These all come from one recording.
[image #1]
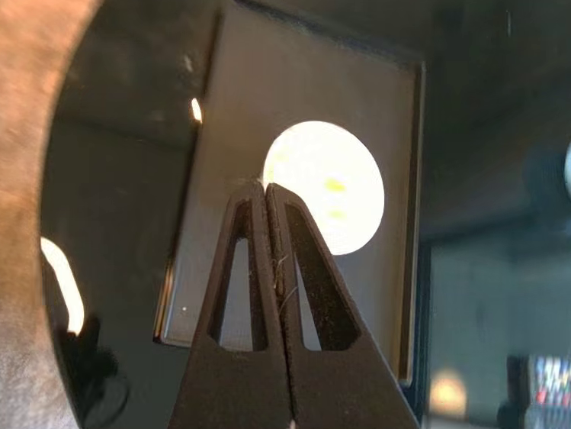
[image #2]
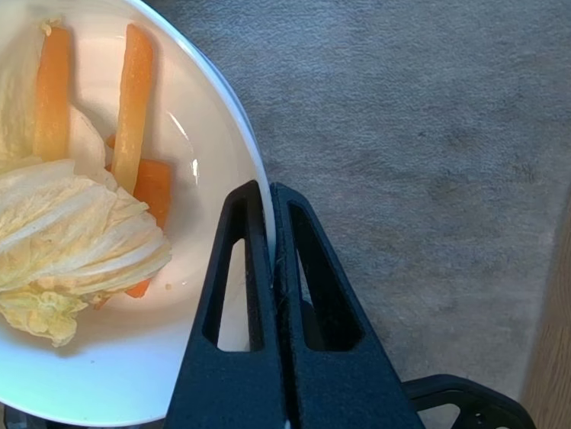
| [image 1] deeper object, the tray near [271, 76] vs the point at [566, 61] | the point at [566, 61] |
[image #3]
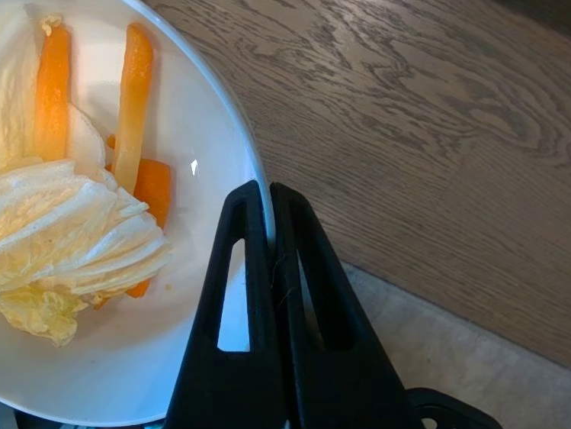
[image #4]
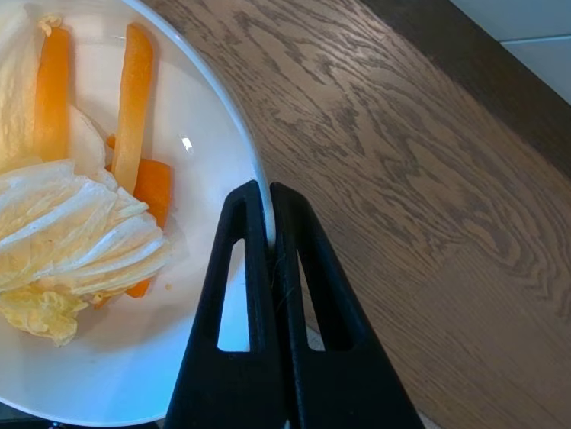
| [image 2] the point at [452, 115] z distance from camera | 77.3 cm |
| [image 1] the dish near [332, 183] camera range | 49.1 cm |
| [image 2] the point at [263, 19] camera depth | 71.4 cm |
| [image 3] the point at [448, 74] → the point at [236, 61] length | 30.4 cm |
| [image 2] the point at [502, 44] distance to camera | 74.1 cm |
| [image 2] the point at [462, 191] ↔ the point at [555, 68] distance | 21.2 cm |
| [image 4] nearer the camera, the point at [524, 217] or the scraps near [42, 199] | the scraps near [42, 199] |
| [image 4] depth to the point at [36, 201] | 13.3 cm |
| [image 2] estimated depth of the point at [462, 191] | 81.0 cm |
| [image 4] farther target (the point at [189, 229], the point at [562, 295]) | the point at [562, 295] |
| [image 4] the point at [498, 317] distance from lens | 83.2 cm |
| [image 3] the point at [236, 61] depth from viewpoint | 72.4 cm |
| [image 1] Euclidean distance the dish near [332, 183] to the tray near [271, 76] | 13.2 cm |
